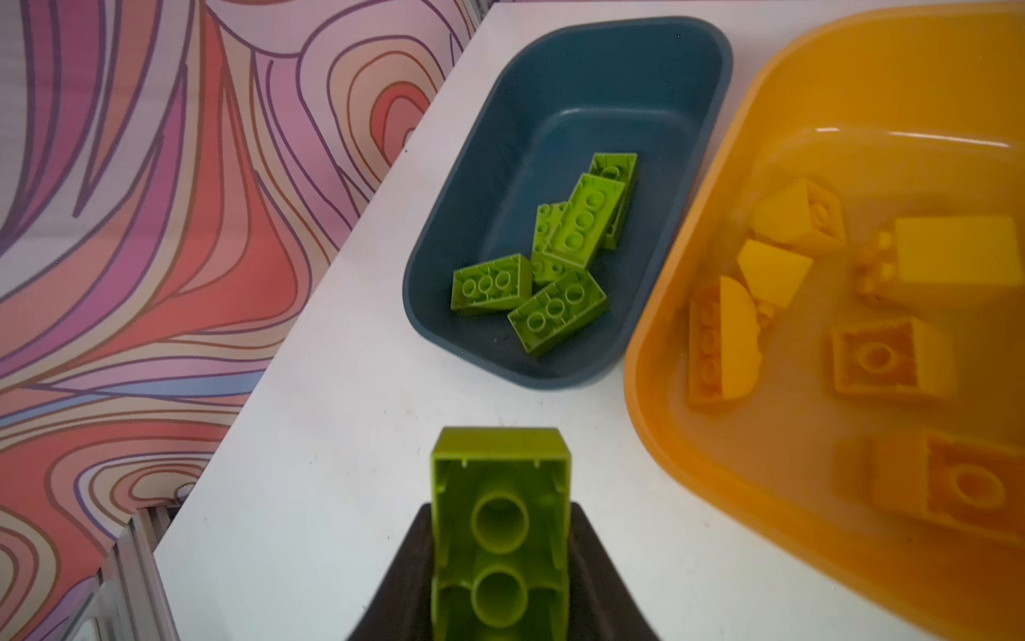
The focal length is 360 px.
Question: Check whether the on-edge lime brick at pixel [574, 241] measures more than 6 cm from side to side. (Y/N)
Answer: N

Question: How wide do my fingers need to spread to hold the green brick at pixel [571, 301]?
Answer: 3.7 cm

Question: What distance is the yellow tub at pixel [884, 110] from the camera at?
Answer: 20.9 cm

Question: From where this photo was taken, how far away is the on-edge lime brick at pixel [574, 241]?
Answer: 24.8 cm

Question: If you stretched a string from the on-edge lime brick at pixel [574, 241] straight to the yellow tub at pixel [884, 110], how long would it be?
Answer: 18.7 cm

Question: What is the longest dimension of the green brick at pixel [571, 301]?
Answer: 6.5 cm

